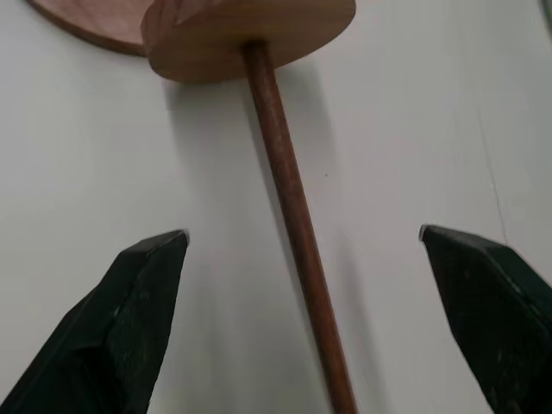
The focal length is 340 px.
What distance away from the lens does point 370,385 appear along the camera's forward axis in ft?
0.598

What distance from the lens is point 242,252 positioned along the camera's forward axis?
0.553 ft

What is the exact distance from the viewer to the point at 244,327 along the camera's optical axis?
6.47 inches

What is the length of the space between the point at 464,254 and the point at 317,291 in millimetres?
75

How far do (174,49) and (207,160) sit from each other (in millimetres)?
58

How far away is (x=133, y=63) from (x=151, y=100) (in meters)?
0.020

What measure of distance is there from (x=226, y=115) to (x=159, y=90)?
0.034m

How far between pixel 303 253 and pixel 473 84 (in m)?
0.211

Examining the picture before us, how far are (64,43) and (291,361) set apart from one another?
0.185 meters

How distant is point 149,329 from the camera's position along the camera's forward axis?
0.072 m

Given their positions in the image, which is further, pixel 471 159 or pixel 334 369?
pixel 471 159

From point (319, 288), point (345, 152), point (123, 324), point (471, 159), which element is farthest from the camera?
point (471, 159)

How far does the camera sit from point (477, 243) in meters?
0.077

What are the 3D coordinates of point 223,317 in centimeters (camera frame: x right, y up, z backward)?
(-2.3, -5.3, -16.1)

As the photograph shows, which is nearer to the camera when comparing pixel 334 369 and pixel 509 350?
pixel 509 350

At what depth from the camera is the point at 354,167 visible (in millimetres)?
200

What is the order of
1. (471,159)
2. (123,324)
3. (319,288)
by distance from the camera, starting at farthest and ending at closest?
1. (471,159)
2. (319,288)
3. (123,324)

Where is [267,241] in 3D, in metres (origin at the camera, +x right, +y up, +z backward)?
(-0.002, -0.018, -0.174)

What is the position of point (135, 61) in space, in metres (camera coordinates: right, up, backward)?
(-0.065, 0.069, -0.162)

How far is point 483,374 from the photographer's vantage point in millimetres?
72

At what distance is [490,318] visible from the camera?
0.226ft

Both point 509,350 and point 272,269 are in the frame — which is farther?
point 272,269

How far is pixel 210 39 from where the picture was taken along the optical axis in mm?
120
